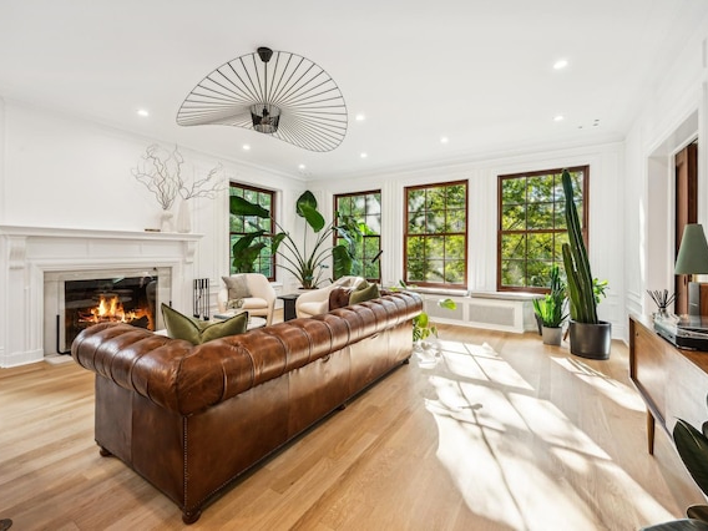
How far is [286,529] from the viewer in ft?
4.82

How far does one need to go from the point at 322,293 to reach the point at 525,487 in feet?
11.7

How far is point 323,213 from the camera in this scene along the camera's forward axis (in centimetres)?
725

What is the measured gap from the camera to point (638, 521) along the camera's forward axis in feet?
5.07

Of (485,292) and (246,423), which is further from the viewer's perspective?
(485,292)

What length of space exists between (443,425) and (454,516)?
2.75ft

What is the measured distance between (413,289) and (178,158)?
4.10m

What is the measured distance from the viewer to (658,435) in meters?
2.29

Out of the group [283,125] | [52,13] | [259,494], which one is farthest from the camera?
[283,125]

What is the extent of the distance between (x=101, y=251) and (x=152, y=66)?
2.27m

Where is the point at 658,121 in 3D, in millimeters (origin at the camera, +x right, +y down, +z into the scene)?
(2801, -1326, 3320)

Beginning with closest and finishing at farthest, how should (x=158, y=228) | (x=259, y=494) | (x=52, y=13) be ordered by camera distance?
(x=259, y=494)
(x=52, y=13)
(x=158, y=228)

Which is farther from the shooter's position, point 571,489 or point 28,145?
point 28,145

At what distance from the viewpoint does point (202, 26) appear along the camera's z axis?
2.47 meters

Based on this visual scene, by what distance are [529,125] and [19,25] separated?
194 inches

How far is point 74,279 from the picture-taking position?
391 centimetres

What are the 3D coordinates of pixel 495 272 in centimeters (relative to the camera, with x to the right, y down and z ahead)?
(219, 11, 553)

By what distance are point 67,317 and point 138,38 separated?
314 centimetres

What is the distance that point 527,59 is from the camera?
294cm

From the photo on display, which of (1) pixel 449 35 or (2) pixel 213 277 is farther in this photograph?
(2) pixel 213 277

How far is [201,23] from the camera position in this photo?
2.43 metres

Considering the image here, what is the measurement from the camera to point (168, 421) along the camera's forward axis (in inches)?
59.4

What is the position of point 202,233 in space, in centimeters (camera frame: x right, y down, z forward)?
(-232, -49, 527)
